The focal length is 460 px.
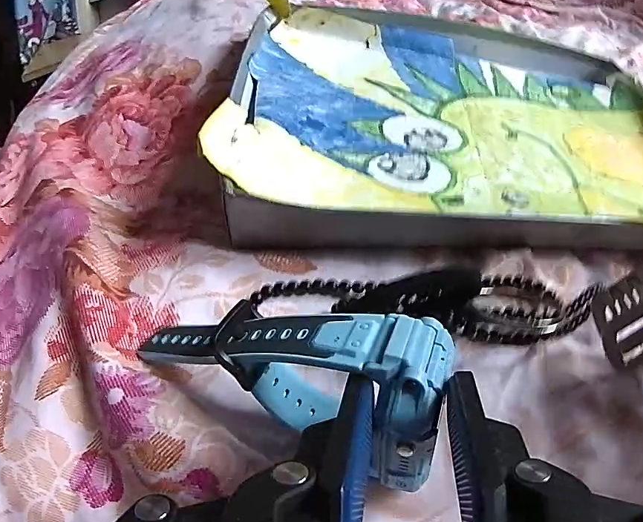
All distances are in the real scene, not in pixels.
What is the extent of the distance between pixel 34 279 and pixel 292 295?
138 mm

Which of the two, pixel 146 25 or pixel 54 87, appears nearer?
pixel 54 87

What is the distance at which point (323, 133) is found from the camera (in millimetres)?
279

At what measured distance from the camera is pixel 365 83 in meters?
0.330

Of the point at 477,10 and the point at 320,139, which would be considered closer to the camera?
the point at 320,139

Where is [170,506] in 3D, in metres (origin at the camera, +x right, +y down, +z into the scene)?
(-0.028, 0.041, 0.068)

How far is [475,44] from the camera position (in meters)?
0.372

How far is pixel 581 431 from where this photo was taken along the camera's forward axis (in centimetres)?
15.4

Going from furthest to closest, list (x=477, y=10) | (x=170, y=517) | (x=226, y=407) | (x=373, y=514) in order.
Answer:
(x=477, y=10) → (x=226, y=407) → (x=373, y=514) → (x=170, y=517)

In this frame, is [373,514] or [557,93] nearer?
[373,514]

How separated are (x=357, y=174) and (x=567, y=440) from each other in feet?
0.584

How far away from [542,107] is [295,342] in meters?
0.330

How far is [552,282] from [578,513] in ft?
0.580

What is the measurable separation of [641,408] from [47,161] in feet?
1.244

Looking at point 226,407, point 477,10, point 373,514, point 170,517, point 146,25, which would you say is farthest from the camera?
point 477,10

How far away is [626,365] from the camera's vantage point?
17.5 centimetres

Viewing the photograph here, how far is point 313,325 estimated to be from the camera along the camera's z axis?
123mm

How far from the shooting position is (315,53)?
1.147ft

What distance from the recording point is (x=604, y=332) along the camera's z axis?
0.178m

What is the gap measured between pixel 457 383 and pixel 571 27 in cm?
91.3

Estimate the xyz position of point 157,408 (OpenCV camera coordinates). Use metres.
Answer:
(-0.055, 0.047, 0.139)

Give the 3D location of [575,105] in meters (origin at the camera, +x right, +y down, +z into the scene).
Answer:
(0.221, -0.143, 0.346)

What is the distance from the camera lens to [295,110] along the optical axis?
11.23 inches
